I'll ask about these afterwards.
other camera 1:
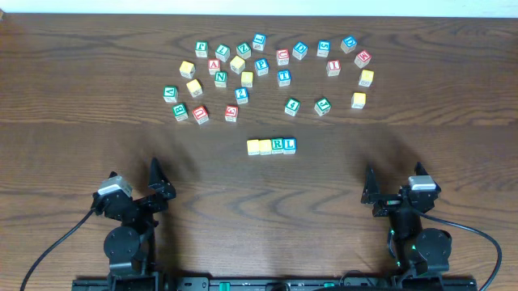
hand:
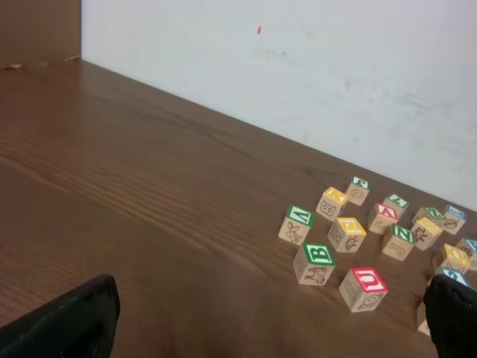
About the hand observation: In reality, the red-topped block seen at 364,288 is 4.2cm wide.
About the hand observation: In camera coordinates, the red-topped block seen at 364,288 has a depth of 30.3cm.
